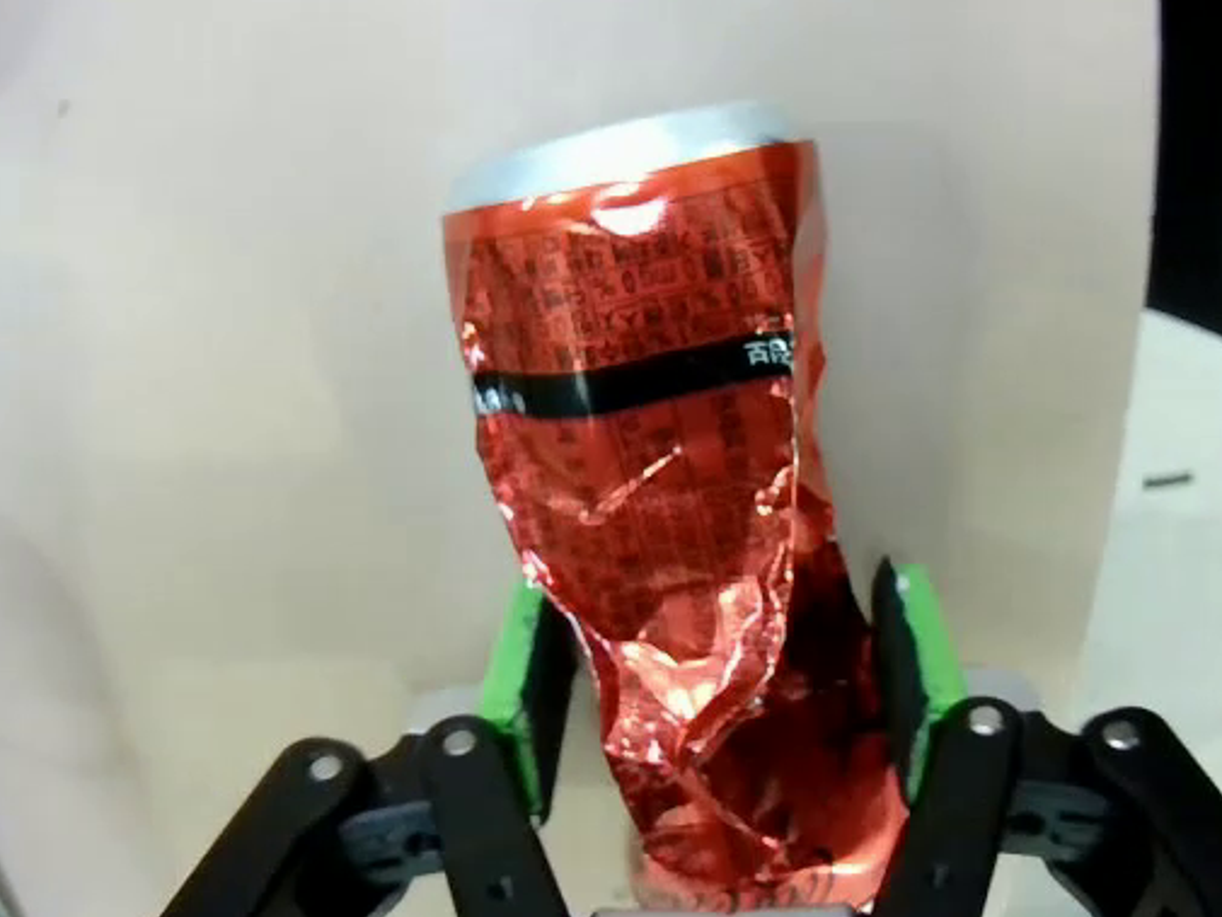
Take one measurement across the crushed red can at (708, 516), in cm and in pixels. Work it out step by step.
True span ≈ 4.1 cm
Opposite edges: (513, 542), (829, 500)
Apparent span = √((829 − 513)² + (542 − 500)²) = 319 px
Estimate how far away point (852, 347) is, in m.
0.150
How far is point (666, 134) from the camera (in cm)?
9.6
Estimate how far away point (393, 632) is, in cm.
15.5
